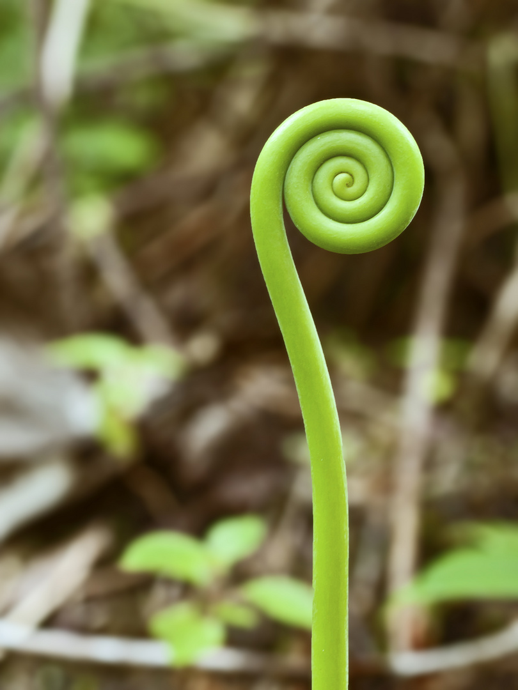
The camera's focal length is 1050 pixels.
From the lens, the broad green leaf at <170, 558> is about 25.0 centimetres away.
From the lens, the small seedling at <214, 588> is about 26.5 centimetres away.
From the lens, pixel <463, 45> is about 48.1 centimetres away.
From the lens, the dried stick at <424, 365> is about 37.8 centimetres away.
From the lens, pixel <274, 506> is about 32.4 centimetres away.
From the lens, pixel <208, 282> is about 49.1 centimetres away.
